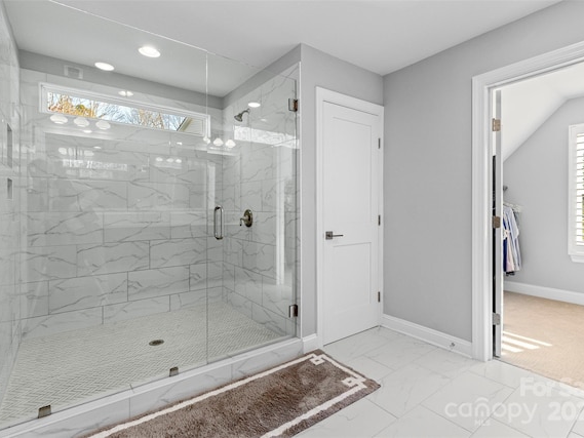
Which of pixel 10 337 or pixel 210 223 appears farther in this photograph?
pixel 210 223

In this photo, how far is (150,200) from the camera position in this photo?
291 centimetres

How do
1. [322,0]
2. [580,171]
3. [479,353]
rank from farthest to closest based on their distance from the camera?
[580,171]
[479,353]
[322,0]

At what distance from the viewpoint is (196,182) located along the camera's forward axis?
2.94 meters

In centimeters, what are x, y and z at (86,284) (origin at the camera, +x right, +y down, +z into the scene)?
(-174, 56, 269)

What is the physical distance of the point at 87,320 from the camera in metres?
2.70

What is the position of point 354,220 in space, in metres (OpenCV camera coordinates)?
(0.59, 0.01, 2.94)

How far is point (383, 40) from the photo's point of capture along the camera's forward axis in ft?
8.11

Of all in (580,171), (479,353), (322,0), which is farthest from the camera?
(580,171)

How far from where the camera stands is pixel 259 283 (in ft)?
9.34

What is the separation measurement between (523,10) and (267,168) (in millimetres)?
2110

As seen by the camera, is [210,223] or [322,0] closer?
[322,0]

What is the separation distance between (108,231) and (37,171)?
26.4 inches

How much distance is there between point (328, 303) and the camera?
2.76 metres

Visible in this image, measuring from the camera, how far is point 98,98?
252 cm

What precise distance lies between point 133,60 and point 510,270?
14.9ft

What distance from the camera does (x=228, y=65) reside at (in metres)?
2.55

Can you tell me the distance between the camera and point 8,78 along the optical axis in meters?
1.99

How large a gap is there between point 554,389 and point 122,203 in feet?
11.6

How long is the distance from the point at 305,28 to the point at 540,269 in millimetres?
4122

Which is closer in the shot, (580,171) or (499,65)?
(499,65)

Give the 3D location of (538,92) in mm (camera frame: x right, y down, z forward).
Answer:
(2680, -1374, 3358)

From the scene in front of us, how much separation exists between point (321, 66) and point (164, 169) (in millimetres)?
1704
